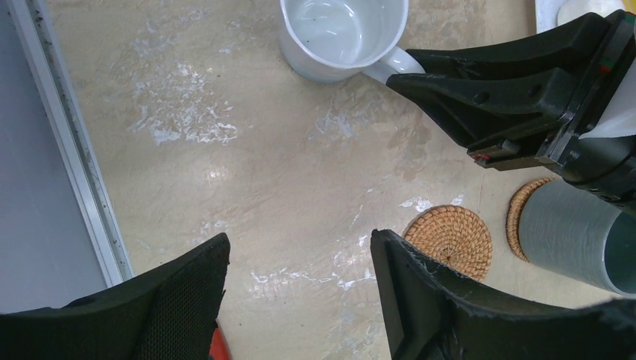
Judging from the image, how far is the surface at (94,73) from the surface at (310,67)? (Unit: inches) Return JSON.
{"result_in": 7.2}
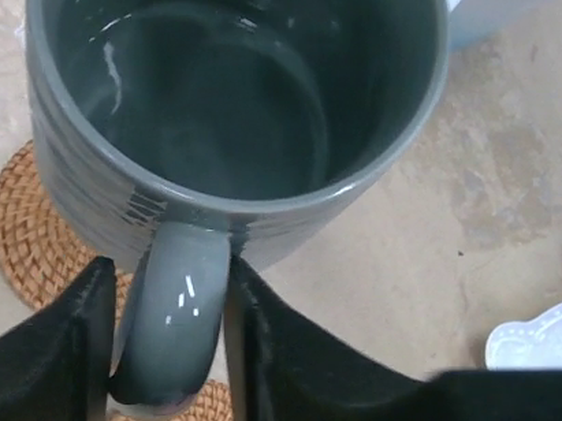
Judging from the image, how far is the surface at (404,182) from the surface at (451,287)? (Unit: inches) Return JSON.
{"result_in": 2.7}
